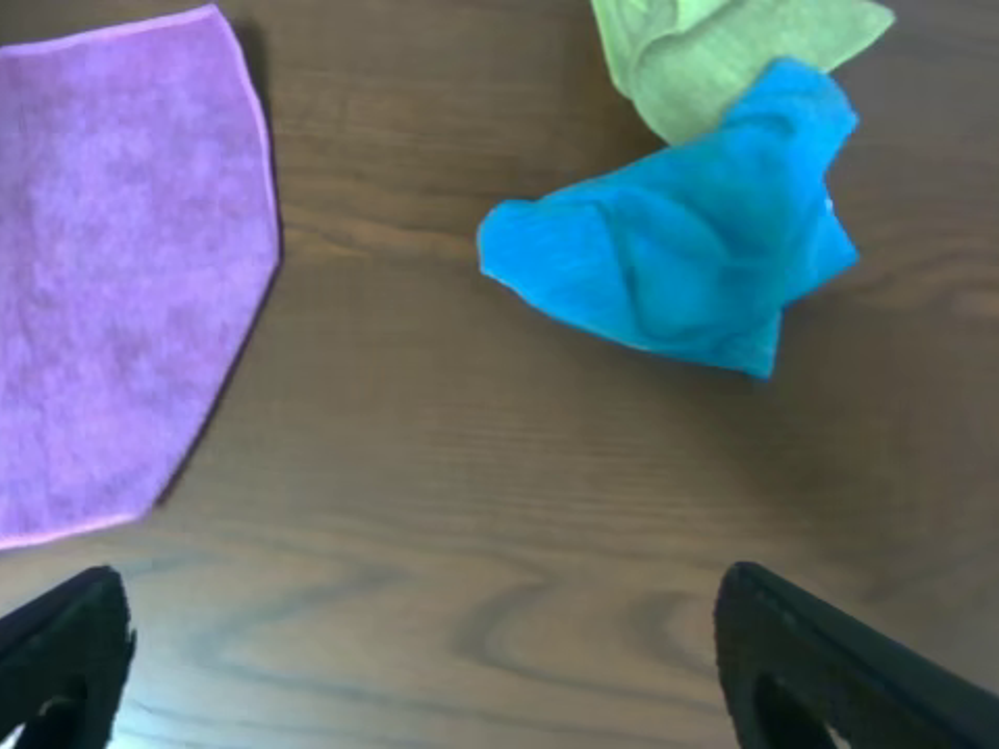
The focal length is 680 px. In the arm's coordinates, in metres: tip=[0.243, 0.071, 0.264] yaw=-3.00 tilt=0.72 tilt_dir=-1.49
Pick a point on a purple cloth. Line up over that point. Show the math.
Purple cloth: pixel (17, 227)
Where the gripper would land: (385, 585)
Gap right in the picture ≈ -0.221 m
Gap up in the picture ≈ 0.200 m
Picture right, in the arm's axes = (cos(yaw), sin(yaw)) = (cos(-3.00), sin(-3.00)) = (-0.990, -0.141)
Picture up, in the arm's axes = (-sin(yaw), cos(yaw)) = (0.141, -0.990)
Move = gap right × picture right + gap up × picture up = -0.221 × (-0.990, -0.141) + 0.200 × (0.141, -0.990) = (0.247, -0.167) m
New position = tip + move = (0.243, 0.071) + (0.247, -0.167) = (0.490, -0.096) m
Length of the move = √(0.247² + (-0.167)²) = 0.298 m
Lined up before moving (within 0.02 m)? 0.298 ≥ 0.02, so no
